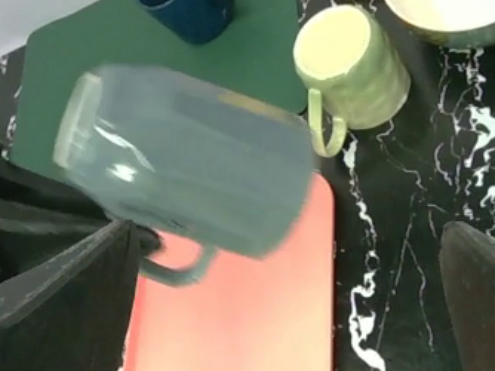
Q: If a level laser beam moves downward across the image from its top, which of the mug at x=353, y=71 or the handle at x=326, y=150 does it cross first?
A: the mug
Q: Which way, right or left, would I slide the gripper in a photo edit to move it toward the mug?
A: right
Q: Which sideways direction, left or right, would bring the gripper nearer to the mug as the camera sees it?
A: right
